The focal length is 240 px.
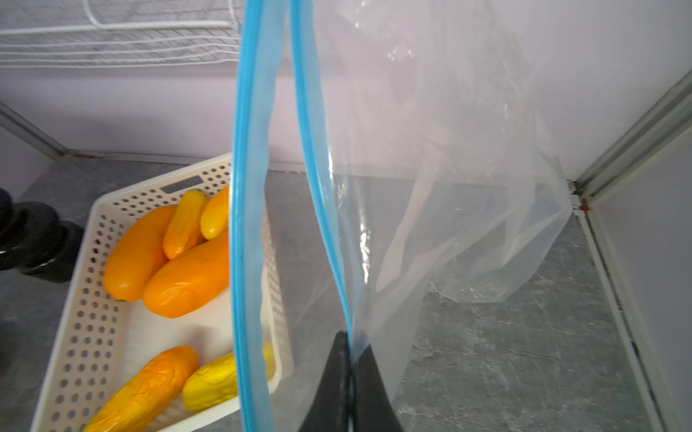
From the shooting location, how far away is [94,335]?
32.1 cm

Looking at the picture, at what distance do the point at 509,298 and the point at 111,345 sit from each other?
1.839 ft

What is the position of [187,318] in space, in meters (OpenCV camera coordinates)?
(-0.239, 0.152, 0.363)

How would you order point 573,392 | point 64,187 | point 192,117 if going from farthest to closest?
1. point 64,187
2. point 192,117
3. point 573,392

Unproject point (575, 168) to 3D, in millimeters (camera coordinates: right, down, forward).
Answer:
(349, -60, 370)

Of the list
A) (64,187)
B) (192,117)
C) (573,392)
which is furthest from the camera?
(64,187)

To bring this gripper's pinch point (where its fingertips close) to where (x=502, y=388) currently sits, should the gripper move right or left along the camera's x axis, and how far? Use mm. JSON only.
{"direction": "right", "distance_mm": 185}

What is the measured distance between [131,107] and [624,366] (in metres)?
0.846

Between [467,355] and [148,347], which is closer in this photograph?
[467,355]

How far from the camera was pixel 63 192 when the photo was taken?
0.528m

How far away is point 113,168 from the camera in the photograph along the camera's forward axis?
55.2 cm

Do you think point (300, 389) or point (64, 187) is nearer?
point (300, 389)

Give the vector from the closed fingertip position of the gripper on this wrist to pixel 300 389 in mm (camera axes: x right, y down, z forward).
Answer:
(-59, 159, 208)

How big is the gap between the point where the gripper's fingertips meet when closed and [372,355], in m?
0.018

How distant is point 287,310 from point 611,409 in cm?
39.5

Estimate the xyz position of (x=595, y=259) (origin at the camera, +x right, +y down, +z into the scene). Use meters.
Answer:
(0.362, 0.067, 0.353)

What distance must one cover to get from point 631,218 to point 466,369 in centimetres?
35.2

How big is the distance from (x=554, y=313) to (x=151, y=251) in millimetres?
579

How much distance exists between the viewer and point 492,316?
32.8 centimetres

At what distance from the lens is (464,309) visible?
0.335 metres

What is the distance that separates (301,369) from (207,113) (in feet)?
1.423

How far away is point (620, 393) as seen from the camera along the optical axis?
0.907 ft

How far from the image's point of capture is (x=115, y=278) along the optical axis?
1.105 ft

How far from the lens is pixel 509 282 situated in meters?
0.347

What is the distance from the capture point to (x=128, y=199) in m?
0.392

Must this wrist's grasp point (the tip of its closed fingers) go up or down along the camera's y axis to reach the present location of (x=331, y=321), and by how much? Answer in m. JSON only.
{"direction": "down", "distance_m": 0.092}

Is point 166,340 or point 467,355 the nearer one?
point 467,355
